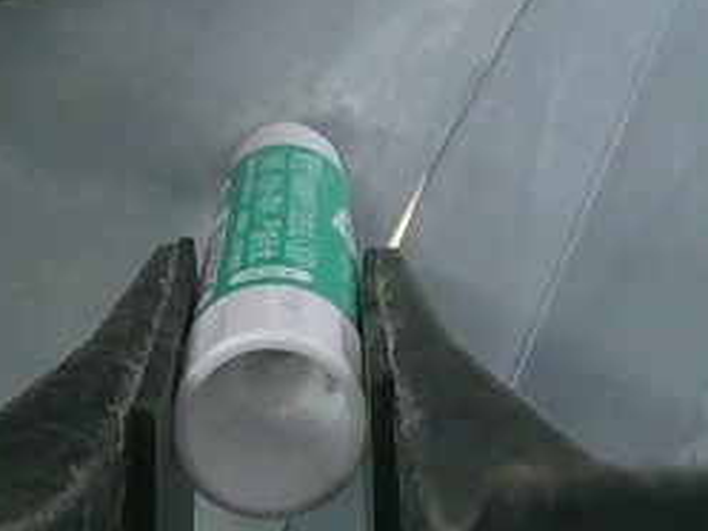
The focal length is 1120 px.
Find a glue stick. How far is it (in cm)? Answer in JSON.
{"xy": [269, 409], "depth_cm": 11.8}
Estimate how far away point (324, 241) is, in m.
0.140
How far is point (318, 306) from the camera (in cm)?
12.4
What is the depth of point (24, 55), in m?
0.185
